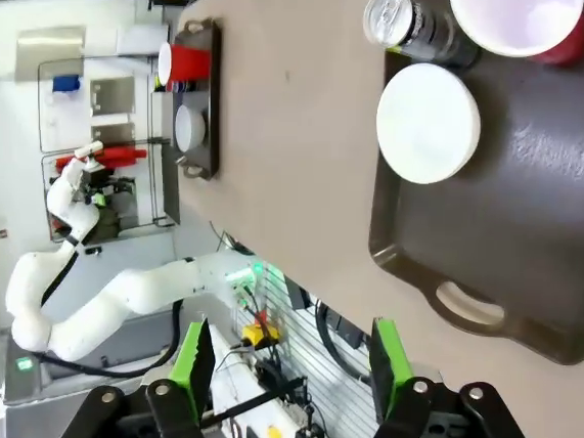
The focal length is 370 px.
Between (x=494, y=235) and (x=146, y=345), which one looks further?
(x=146, y=345)

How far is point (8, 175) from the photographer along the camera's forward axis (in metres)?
3.294

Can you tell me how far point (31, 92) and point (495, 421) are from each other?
175.43 inches

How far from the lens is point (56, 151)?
3.550 metres

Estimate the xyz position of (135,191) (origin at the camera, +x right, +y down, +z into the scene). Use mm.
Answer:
(-1897, -339, 4236)

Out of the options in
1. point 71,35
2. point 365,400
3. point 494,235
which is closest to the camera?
point 494,235

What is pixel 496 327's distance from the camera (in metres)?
0.316

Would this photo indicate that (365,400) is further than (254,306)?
No

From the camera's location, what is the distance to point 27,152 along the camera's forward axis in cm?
334.9

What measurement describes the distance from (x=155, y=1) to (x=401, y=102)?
3571mm

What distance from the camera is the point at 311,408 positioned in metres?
0.884

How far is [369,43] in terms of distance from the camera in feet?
1.399

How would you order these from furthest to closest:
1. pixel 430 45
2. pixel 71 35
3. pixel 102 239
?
pixel 102 239 > pixel 71 35 > pixel 430 45

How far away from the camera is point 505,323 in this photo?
31.3cm

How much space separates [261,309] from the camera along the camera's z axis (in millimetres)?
1076

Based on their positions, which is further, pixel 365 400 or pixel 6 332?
pixel 6 332

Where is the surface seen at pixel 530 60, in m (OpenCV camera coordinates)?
(0.215, -0.144, 0.266)

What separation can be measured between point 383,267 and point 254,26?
503 millimetres

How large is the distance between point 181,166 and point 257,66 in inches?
19.11

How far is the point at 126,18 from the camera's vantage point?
346.0 centimetres

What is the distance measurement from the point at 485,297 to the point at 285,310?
70.6 cm

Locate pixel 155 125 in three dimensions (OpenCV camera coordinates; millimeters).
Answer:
(-1602, -1117, 4107)

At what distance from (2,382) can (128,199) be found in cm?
287.1
